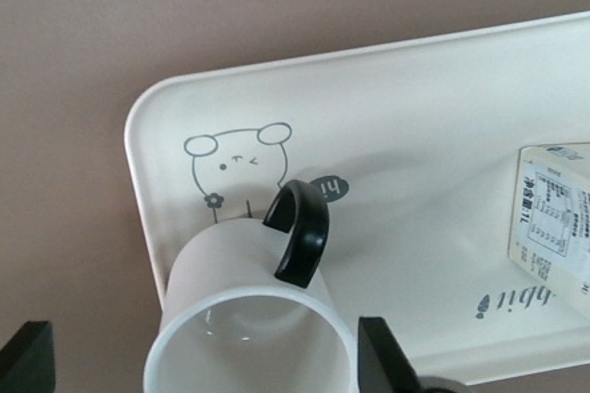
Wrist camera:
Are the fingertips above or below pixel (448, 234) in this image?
below
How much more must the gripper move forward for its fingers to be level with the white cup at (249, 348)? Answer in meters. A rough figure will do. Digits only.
0.14
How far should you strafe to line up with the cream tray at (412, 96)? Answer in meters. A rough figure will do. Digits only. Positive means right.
0.10
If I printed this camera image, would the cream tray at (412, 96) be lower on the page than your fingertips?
no
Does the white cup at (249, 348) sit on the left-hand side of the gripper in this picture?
no
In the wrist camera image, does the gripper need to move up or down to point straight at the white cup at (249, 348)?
down
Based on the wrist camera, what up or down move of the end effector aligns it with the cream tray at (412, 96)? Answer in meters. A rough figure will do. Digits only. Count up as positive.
0.07
